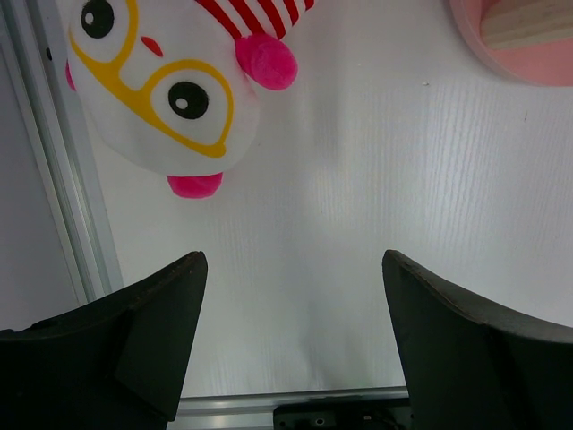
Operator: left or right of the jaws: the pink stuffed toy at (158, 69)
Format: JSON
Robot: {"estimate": "left"}
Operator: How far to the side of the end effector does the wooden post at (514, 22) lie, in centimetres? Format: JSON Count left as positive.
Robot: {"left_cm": -13.0}
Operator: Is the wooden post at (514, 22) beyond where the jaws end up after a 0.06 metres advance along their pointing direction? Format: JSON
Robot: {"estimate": true}
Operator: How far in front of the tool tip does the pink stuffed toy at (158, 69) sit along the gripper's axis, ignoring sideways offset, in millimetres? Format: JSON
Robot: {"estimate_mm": 96}
